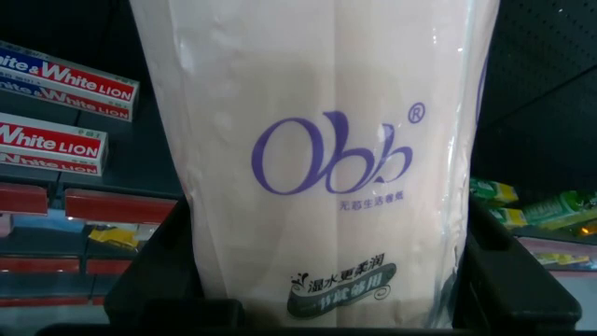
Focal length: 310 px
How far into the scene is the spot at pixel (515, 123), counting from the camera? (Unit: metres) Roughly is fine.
Depth: 0.62 m.
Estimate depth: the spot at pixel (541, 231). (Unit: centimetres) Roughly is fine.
66 cm, roughly.
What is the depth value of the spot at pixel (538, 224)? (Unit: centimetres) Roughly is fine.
That's 65 cm.
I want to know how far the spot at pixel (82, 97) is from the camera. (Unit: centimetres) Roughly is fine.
Its depth is about 35 cm.
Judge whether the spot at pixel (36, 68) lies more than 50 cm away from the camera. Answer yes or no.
no
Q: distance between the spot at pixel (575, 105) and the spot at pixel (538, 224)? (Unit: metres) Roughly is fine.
Around 0.25 m.
